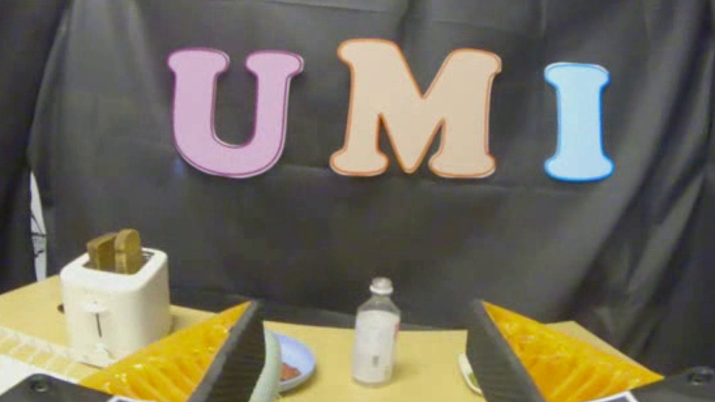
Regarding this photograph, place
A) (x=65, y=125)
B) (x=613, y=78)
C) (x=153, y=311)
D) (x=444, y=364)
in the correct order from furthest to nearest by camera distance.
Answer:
(x=613, y=78) > (x=65, y=125) > (x=444, y=364) > (x=153, y=311)

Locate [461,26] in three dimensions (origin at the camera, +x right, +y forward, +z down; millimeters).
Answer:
(247, 917, -471)

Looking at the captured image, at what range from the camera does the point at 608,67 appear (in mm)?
919

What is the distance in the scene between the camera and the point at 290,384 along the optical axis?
0.545 m

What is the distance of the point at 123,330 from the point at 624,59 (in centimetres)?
125.9

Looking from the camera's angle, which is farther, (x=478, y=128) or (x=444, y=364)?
(x=478, y=128)

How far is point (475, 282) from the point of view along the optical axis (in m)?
0.967

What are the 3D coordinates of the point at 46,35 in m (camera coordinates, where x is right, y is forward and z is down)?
(-0.736, 0.726, -0.398)

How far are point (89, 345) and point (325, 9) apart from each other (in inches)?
35.19

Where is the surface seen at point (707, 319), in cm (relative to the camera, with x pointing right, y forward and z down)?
(85.6, 76.5, 38.8)

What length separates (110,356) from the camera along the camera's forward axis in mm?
472

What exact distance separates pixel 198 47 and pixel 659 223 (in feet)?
4.044

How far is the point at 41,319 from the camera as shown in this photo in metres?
0.569

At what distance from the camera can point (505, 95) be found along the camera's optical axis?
3.097ft

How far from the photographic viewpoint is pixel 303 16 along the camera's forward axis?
2.897 feet

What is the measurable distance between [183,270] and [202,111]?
42.7cm

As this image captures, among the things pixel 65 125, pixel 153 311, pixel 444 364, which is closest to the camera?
pixel 153 311

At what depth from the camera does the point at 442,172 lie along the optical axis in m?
0.960

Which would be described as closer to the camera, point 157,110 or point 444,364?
point 444,364

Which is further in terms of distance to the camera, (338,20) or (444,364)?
(338,20)

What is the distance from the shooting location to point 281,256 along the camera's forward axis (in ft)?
3.209

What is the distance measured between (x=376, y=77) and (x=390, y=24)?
6.04 inches

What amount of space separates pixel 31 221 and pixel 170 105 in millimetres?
505
